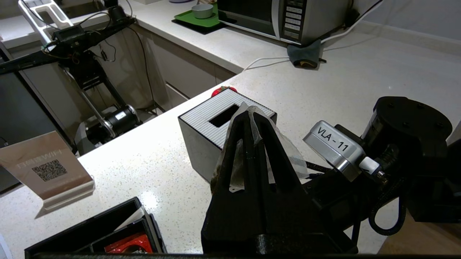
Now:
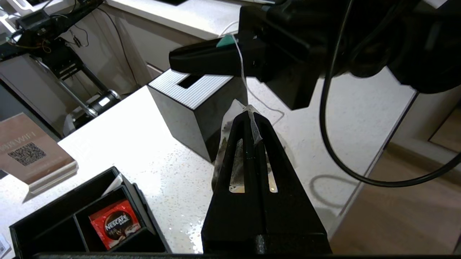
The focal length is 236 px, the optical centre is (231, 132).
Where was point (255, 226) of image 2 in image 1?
on the gripper
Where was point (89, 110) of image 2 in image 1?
[105, 122]
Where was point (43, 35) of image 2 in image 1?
[75, 47]
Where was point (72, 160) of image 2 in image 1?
[90, 179]
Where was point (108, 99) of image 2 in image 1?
[124, 114]
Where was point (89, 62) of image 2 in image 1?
[112, 76]
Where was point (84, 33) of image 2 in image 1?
[113, 50]
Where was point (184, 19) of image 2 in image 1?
[211, 49]
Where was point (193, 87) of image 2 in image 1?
[224, 127]
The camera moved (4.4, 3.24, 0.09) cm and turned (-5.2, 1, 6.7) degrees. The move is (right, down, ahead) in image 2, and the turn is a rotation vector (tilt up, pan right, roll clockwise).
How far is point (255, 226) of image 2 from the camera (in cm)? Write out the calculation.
In image 1: it moves with the camera, so can't triangulate
Depth ≈ 7.0 cm
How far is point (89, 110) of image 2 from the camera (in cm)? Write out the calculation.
In image 1: (105, 122)
Lens distortion: small
Without the rotation = (105, 122) rotated by (5.2, -1, -6.7) degrees = (97, 116)
Parallax in x = 97 - 89 = 8 px, too small to triangulate
Depth ≈ 126.5 cm
